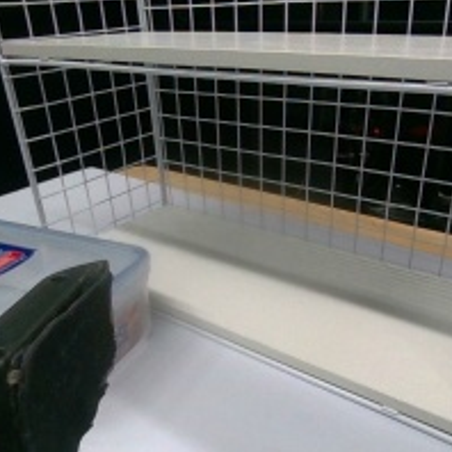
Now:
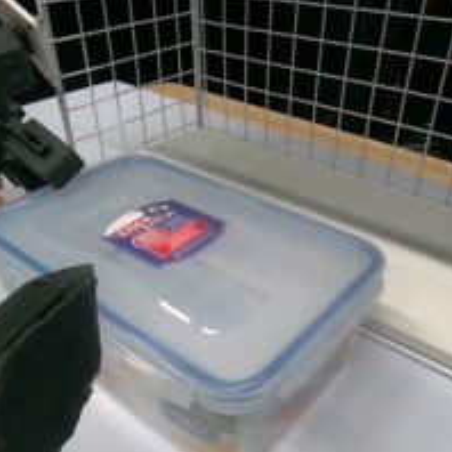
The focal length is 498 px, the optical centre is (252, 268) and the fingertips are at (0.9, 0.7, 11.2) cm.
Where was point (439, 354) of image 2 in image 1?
[364, 390]
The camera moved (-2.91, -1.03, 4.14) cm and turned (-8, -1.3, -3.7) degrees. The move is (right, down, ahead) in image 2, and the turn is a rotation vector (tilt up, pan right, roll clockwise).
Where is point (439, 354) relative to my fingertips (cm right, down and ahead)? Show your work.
In image 1: (364, 390)
Lens distortion: small
With the camera's turn undone = (364, 390) rotated by (8, 1.3, 3.7) degrees = (367, 326)
Disparity in x = 367 − 439 = -72 px
Pixels from centre = 367 − 252 = 115 px
Depth = (focal length × move right − pixels from centre × move ahead) ÷ disparity = (498 × (-2.91) − 115 × 4.14) ÷ (-72) = (-1449.18 − 476.1) ÷ (-72) = -1925.28 ÷ (-72) = 26.7 cm
Right of the camera = (x − centre x) × depth ÷ focal length = (439 − 252) × 26.7 ÷ 498 = 10.0 cm
Down from the camera = (y − centre y) × depth ÷ focal length = (354 − 268) × 26.7 ÷ 498 = 4.6 cm
Offset = (right, down, depth) − fingertips = (10.0, 4.6, 26.7) − (0.9, 0.7, 11.2) = (9.1, 3.9, 15.5) cm
Between the fingers? no
